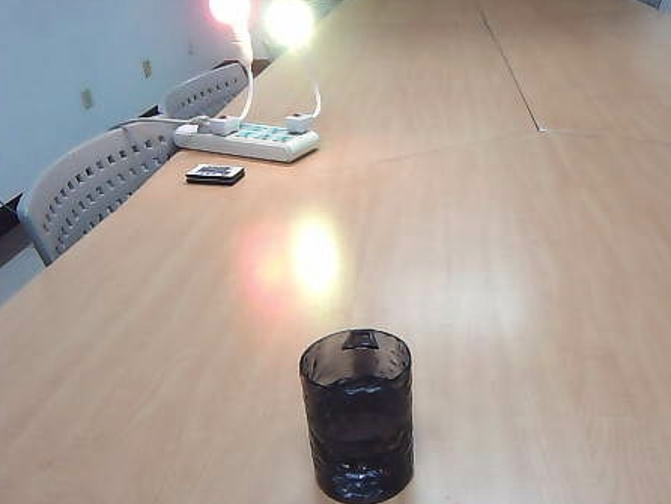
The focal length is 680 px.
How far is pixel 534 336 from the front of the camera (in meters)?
0.650

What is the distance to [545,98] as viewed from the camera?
1533mm

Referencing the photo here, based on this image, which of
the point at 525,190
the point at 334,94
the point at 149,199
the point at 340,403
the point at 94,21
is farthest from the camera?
the point at 94,21

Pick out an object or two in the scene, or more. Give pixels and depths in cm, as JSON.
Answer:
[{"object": "cup", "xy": [358, 415], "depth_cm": 44.5}, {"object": "white power strip", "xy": [245, 136], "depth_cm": 128.7}]

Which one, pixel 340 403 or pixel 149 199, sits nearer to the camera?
pixel 340 403

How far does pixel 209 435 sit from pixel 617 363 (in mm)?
358

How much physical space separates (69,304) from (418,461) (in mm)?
472

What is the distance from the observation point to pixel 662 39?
2.133m

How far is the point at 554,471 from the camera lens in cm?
48.3

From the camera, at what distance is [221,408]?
0.593 meters

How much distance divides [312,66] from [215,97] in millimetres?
476

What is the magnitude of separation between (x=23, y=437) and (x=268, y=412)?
19.7 centimetres

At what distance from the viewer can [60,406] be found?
621 mm

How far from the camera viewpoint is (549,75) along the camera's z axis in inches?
69.20

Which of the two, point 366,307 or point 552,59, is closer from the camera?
point 366,307

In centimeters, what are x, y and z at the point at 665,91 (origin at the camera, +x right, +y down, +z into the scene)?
(75.4, -36.9, 151.1)

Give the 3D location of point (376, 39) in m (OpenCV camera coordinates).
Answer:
(0.156, -0.795, 2.571)

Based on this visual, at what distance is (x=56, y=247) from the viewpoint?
0.981 metres
